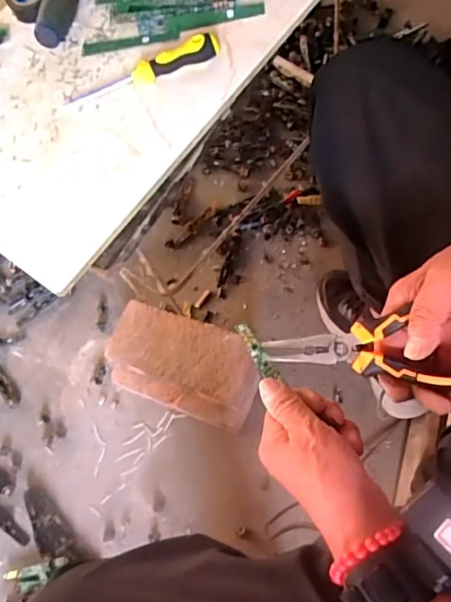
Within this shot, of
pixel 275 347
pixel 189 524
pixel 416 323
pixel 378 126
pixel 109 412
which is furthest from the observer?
pixel 109 412

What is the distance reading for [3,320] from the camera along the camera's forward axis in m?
0.942

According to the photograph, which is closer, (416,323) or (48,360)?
(416,323)

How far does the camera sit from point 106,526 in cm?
78.7

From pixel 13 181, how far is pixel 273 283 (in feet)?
1.620

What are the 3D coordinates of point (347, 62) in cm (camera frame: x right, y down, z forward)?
(11.0, -21.3, 47.7)

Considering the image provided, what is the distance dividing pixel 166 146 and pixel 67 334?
55.2cm

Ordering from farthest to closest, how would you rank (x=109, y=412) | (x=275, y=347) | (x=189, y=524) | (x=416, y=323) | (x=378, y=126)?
1. (x=109, y=412)
2. (x=189, y=524)
3. (x=378, y=126)
4. (x=275, y=347)
5. (x=416, y=323)

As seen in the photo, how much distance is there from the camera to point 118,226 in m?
0.461

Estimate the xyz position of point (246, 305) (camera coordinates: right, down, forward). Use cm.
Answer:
(3.6, 0.9, 88.5)

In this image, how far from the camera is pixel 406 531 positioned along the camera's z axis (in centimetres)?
30.7

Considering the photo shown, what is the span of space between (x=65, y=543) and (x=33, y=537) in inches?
2.05

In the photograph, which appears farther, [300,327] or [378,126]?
[300,327]

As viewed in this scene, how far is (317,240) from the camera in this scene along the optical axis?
0.904m

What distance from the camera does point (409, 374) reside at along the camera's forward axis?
1.191 feet

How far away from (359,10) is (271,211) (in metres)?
0.437

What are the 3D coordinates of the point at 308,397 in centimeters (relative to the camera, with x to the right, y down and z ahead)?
(6.1, 7.2, 38.3)

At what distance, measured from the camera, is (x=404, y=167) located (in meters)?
0.429

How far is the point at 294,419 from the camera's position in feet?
1.186

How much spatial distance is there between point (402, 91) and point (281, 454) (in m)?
0.323

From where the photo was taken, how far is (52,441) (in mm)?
844

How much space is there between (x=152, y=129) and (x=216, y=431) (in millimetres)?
480

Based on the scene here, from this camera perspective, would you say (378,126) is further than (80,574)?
Yes
